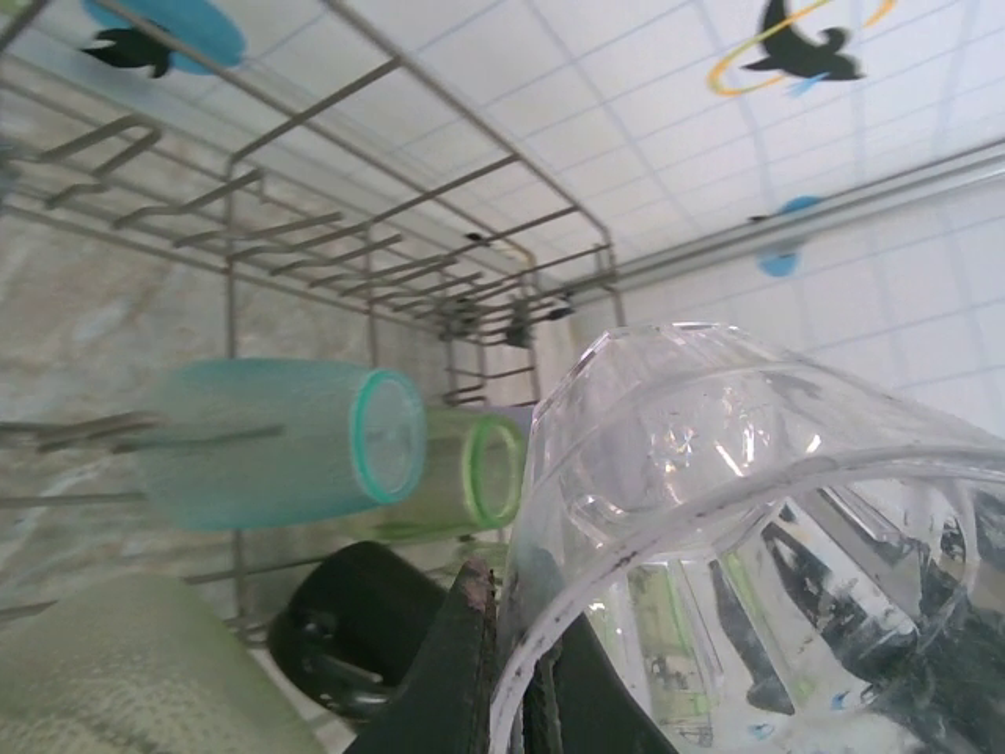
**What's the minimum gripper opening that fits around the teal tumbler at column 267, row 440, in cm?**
6.7 centimeters

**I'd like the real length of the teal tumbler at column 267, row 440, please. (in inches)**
Looks like 4.8 inches.

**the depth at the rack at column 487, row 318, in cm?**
Looks like 55.3 centimeters.

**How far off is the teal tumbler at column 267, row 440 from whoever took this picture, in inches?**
Approximately 9.4 inches.

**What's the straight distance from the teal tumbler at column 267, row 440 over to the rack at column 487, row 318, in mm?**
Somewhere around 334 millimeters.

